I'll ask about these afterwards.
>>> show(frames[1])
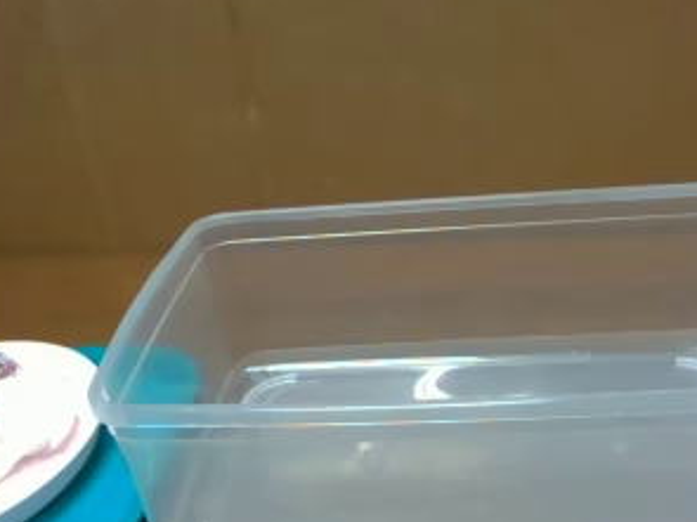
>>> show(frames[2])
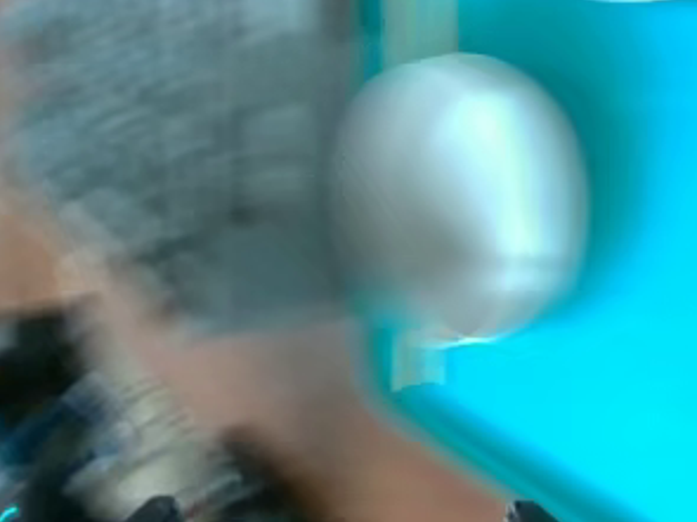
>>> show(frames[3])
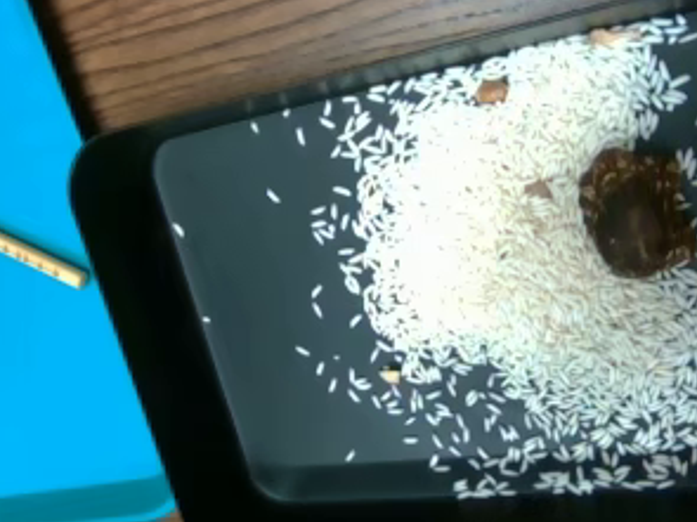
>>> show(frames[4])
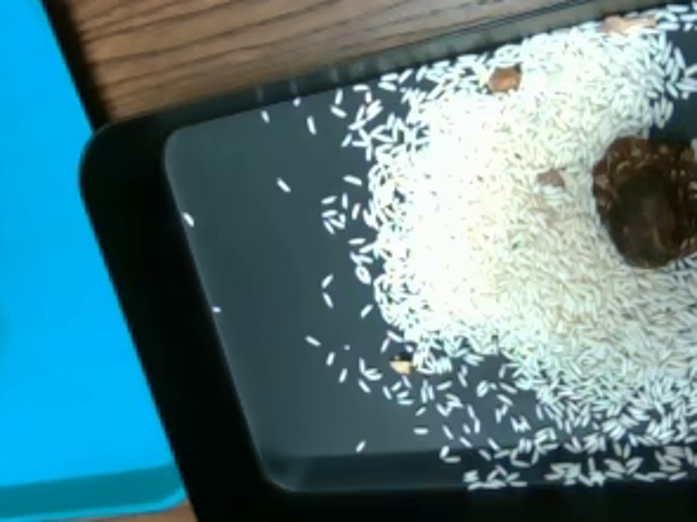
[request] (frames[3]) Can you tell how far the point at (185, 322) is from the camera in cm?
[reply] 31.9 cm
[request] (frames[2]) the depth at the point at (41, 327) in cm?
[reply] 96.2 cm
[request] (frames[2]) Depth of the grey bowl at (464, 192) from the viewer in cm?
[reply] 35.6 cm
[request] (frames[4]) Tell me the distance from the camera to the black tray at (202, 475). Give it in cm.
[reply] 31.2 cm
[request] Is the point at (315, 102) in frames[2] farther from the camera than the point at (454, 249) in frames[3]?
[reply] Yep
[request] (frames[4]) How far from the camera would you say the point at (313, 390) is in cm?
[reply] 31.9 cm
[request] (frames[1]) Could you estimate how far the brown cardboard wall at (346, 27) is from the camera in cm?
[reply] 56.1 cm
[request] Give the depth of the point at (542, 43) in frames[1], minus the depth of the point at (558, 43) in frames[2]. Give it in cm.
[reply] 23.6 cm
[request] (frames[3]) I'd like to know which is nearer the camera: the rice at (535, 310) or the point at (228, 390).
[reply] The rice at (535, 310)
